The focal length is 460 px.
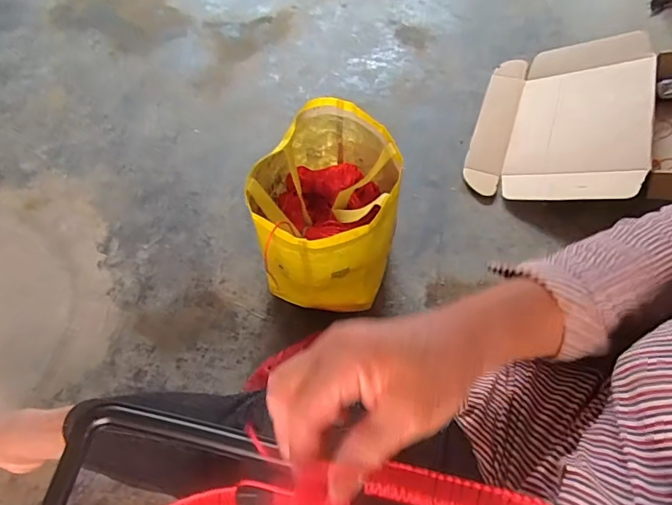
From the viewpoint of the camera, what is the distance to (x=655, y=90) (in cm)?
92.0

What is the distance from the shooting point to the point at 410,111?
3.553 ft

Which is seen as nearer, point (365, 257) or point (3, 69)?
point (365, 257)

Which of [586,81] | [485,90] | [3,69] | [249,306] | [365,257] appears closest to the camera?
[365,257]

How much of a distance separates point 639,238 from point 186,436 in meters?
0.340

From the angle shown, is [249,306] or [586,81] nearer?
[249,306]

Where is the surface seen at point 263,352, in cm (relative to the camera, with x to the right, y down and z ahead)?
(-12.4, 17.0, 79.0)

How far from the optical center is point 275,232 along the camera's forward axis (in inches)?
24.25

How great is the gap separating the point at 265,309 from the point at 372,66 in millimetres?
694

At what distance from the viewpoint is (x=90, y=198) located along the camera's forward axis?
982mm

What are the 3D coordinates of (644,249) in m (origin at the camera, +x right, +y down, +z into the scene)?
(0.210, -0.002, 0.315)

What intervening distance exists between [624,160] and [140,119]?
3.365 feet

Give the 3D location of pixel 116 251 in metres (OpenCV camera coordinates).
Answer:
(-0.431, -0.002, 0.908)

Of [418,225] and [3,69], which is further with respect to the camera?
[3,69]

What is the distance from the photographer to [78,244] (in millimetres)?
914

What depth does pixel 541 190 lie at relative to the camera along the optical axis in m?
0.897

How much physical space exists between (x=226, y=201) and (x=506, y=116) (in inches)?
26.52

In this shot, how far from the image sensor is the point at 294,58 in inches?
48.05

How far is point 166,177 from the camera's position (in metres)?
0.998

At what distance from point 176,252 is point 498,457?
0.734 metres

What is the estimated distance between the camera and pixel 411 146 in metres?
1.009

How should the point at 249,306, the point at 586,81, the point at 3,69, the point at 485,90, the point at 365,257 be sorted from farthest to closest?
1. the point at 3,69
2. the point at 485,90
3. the point at 586,81
4. the point at 249,306
5. the point at 365,257

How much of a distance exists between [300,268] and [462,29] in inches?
35.56
